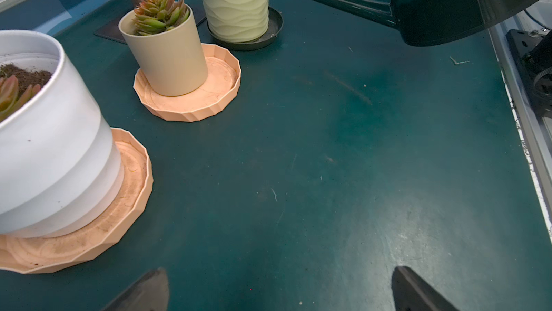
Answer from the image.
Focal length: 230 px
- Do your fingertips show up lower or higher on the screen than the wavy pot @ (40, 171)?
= Lower
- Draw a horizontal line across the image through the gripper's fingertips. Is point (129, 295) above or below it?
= Below
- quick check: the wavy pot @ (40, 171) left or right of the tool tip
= left
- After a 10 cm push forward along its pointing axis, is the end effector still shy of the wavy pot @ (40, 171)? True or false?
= False
